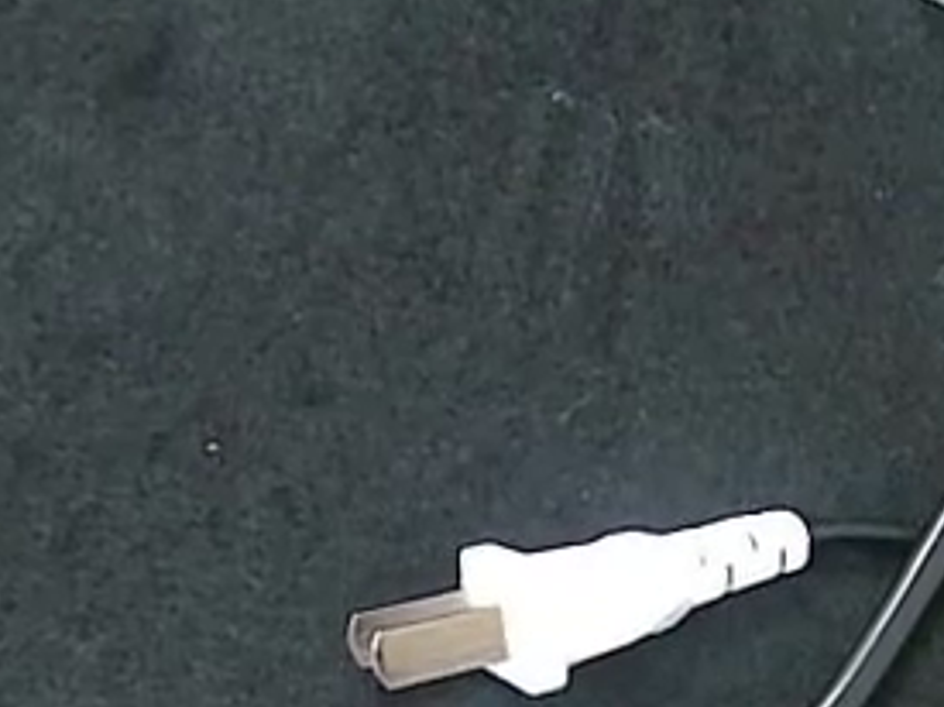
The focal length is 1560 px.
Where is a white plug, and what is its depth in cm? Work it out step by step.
Position in the image: (526, 619)
Edges: (347, 637), (723, 596)
Size in pixels = √((723 - 347)² + (637 - 596)²) = 378 px
Physical size ≈ 4.4 cm
Depth = focal length × physical size / size in pixels = 1560 × 4.4 / 378 = 18.2 cm
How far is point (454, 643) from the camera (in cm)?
16.5
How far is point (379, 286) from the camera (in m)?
0.191
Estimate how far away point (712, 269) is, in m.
0.194
